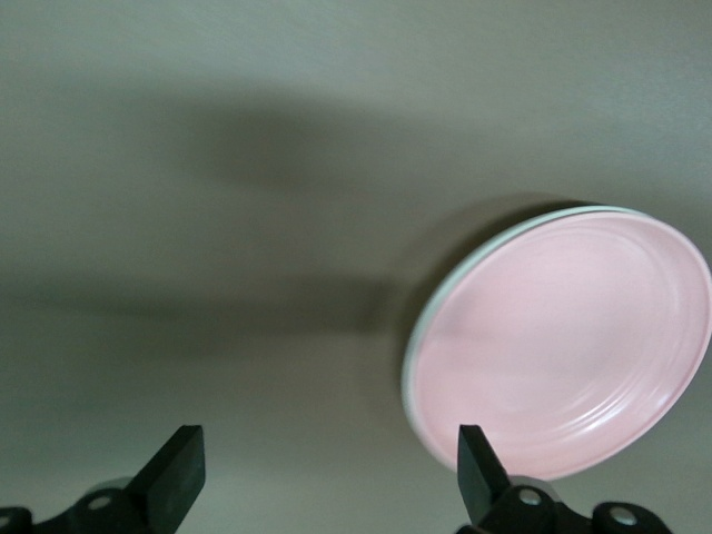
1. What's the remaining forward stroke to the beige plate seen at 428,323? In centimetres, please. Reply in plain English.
8.7 cm ahead.
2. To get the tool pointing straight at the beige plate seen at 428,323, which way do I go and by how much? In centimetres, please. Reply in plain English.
Translate 5.0 cm right and 2.5 cm up.
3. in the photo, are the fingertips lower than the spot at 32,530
No.
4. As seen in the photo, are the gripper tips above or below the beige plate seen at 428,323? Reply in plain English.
The gripper tips appear below the beige plate seen at 428,323 in the photo.
